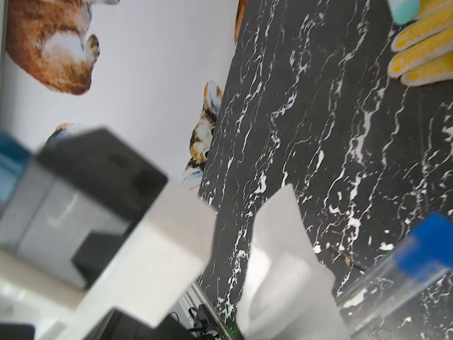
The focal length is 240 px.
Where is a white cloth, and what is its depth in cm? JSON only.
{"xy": [287, 311], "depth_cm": 8.8}
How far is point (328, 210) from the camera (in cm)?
34.0
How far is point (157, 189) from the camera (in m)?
0.07
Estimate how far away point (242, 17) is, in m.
0.58
